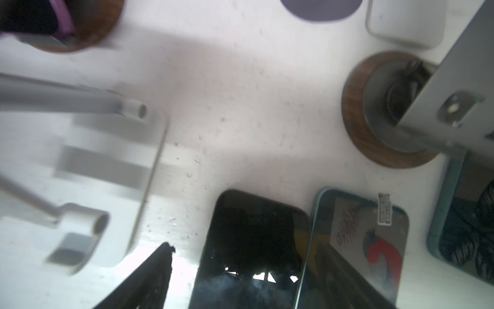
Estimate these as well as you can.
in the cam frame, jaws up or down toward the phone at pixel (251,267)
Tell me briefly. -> Down, in the camera frame.
